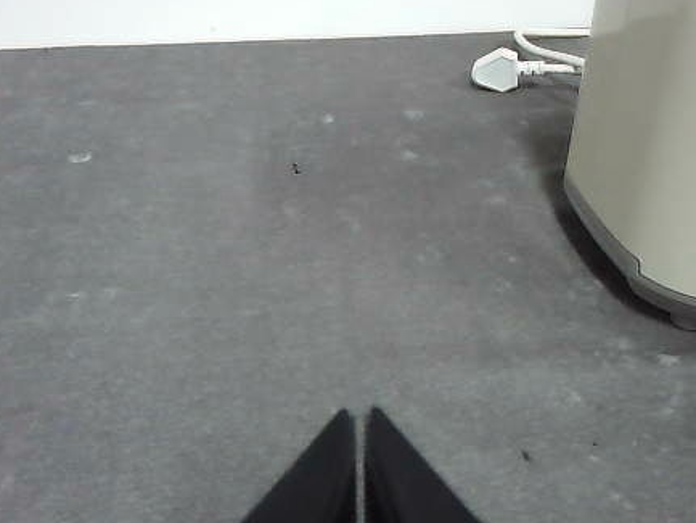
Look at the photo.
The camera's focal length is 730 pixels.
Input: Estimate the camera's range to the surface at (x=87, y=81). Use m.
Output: ~0.621m
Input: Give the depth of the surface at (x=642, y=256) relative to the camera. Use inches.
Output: ~12.9in
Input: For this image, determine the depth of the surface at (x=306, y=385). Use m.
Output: ~0.308m
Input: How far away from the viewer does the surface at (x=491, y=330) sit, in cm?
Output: ~33.6cm
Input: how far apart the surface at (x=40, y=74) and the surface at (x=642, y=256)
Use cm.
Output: ~52.5cm
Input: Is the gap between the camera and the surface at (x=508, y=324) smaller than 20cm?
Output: No
